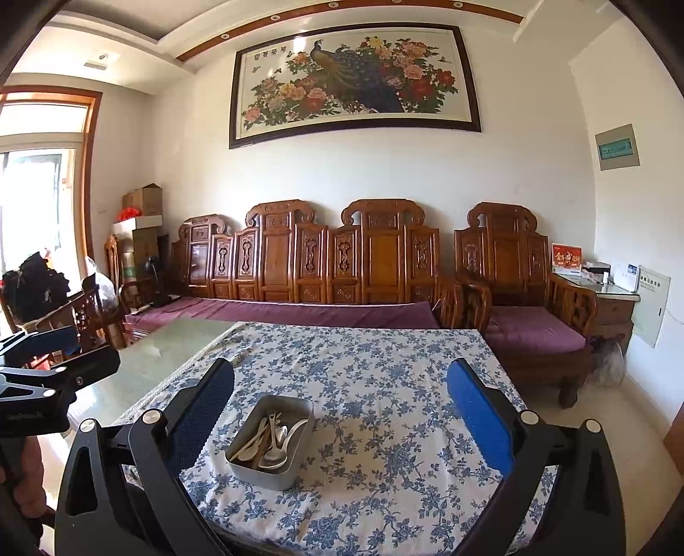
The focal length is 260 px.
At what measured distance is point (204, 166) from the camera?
178.5cm

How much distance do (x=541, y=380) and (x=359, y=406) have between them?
0.982m

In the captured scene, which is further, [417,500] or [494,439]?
[417,500]

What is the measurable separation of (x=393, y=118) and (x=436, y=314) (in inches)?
49.79

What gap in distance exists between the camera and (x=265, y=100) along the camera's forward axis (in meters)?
1.545

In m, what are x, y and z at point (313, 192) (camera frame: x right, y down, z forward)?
(-0.184, -0.645, 1.684)

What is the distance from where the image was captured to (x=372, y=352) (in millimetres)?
825

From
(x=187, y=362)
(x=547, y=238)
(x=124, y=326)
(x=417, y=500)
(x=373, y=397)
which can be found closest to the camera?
(x=417, y=500)

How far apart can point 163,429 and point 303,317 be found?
1.381 metres

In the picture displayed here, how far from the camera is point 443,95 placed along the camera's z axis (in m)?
1.309

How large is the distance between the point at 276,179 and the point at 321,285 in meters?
0.819

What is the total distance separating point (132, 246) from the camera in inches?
63.47

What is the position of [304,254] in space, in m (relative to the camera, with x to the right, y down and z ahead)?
(-0.238, -0.225, 1.704)

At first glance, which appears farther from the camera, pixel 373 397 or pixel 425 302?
pixel 425 302

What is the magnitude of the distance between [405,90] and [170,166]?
2.049 m

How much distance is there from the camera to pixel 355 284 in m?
1.639

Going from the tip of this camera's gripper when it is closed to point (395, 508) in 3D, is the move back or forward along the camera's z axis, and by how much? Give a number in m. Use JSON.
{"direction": "forward", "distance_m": 0.172}

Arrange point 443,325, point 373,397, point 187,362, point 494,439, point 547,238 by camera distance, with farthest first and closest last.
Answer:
point 547,238
point 443,325
point 187,362
point 373,397
point 494,439

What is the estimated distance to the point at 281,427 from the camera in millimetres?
497

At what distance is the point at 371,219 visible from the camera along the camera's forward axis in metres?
1.609

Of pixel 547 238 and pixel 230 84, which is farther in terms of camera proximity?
pixel 230 84

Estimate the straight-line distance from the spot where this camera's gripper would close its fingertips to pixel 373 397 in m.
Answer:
0.526

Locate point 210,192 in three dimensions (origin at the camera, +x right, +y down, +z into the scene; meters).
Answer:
(-1.046, -0.773, 1.829)

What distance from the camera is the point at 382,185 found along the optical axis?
1.582 metres

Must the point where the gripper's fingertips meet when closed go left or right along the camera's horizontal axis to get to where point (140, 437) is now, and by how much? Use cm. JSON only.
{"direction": "left", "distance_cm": 6.2}

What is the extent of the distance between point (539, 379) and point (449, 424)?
32.68 inches

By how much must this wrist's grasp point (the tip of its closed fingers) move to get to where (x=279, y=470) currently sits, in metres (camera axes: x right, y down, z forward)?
(-0.108, 0.281, 0.242)
